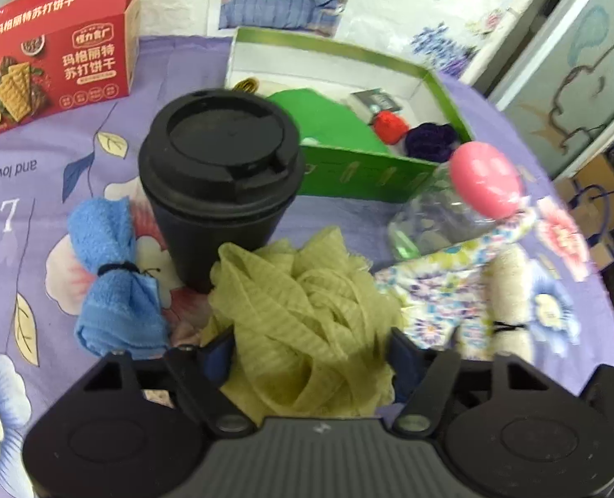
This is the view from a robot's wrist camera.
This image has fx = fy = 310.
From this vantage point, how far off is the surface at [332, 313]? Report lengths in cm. 12.3 centimeters
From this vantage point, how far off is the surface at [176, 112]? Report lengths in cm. 13.0 centimeters
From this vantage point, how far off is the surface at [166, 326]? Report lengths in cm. 17.1 centimeters
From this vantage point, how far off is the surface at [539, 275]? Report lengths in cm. 32.5 centimeters
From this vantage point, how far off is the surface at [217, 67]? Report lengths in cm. 34.1 centimeters
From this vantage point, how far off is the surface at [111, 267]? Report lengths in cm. 16.8 centimeters
